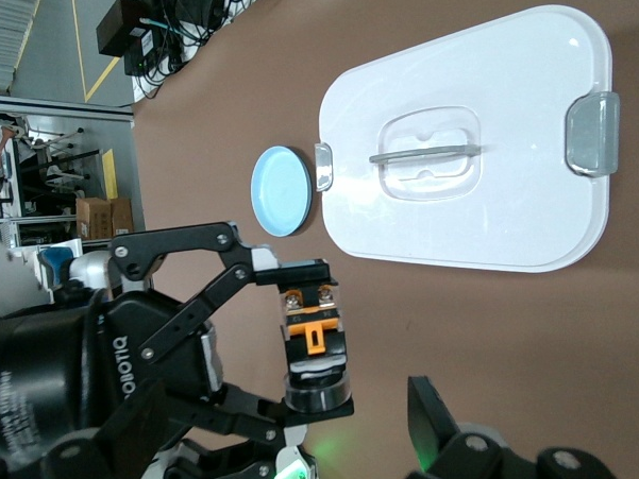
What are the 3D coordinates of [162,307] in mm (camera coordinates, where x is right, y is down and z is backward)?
(-78, 34, -203)

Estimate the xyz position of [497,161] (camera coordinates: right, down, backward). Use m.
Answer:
(0.169, -0.074, -0.392)

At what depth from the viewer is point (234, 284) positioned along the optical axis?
0.20 metres

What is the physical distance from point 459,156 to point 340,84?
0.19 metres

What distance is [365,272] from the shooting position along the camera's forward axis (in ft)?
2.34

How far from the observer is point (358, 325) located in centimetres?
73.8

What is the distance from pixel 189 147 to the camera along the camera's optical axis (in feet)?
3.67

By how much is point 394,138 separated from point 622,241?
0.902ft

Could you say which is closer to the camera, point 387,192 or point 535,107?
point 535,107

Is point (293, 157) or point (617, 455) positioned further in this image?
point (293, 157)

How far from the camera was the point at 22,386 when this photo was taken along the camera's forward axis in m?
0.17

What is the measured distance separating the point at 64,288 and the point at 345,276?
56.2 cm

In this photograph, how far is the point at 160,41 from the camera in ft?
3.69

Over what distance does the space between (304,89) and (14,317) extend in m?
0.68

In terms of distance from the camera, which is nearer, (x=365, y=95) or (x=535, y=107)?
(x=535, y=107)

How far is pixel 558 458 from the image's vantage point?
0.319 feet

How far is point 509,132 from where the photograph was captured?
38.0cm

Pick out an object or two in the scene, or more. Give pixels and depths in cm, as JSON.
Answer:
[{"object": "switch", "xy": [312, 345], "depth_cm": 19.9}]
